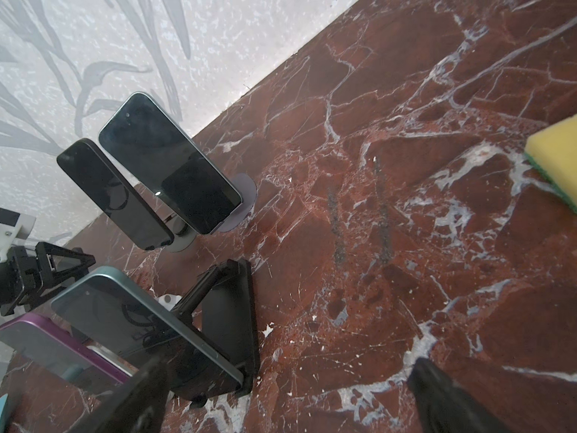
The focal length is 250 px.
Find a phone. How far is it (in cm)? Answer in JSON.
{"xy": [142, 138], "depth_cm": 25.8}
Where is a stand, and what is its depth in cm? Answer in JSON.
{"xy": [222, 291], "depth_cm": 29.3}
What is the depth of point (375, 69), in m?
0.311
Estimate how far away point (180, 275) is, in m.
0.358
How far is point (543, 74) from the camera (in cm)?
20.6
